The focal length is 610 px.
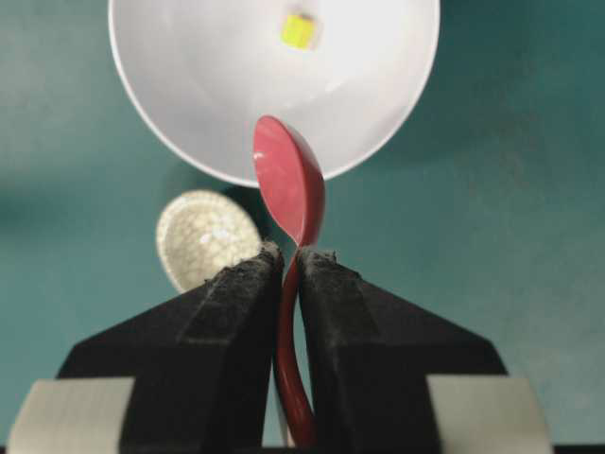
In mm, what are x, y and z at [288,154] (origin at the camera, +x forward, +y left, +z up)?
(164, 3, 21)

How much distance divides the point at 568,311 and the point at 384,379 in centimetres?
30.3

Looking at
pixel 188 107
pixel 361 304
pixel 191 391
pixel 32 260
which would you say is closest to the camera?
pixel 191 391

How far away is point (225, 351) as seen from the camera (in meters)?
0.085

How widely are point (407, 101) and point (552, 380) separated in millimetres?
198

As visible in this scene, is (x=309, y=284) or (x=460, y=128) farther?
(x=460, y=128)

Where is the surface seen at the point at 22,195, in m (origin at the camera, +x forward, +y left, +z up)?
(0.377, 0.170, 0.024)

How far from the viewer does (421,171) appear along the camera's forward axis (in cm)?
33.6

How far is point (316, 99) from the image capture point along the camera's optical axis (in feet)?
1.043

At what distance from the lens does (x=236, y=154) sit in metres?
0.299

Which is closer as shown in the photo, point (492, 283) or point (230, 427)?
point (230, 427)

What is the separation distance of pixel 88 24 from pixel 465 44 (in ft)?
0.658

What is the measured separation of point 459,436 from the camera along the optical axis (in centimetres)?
6.8

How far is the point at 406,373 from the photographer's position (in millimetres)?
80

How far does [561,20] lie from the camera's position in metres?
0.301

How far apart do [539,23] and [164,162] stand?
21.3 cm

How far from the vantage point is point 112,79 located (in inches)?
13.51

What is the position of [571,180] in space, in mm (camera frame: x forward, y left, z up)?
(324, -143, 29)

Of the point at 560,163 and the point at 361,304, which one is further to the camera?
the point at 560,163

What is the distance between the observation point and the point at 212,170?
287mm

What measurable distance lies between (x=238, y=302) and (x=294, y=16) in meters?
0.226

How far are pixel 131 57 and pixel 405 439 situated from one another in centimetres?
25.1

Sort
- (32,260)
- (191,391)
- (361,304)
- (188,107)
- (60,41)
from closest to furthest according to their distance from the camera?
(191,391)
(361,304)
(188,107)
(60,41)
(32,260)
